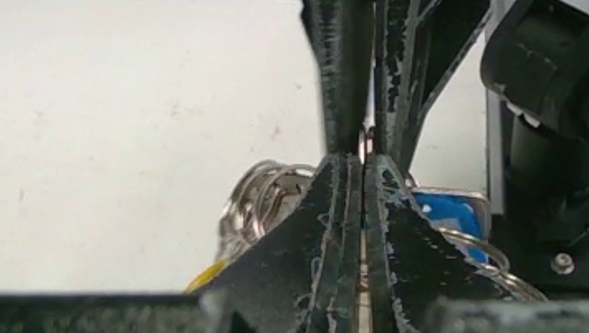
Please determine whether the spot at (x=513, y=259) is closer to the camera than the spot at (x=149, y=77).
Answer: Yep.
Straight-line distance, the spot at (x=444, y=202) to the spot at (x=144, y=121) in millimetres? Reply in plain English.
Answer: The real-world distance between the spot at (x=444, y=202) and the spot at (x=144, y=121) is approximately 256 mm.
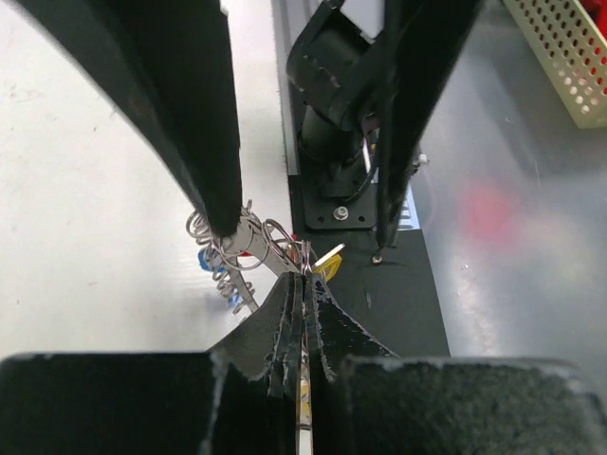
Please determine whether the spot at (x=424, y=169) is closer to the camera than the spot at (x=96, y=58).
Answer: Nope.
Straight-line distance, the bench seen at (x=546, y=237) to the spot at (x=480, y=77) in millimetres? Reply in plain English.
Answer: The real-world distance between the bench seen at (x=546, y=237) and the spot at (x=480, y=77) is approximately 222 mm.
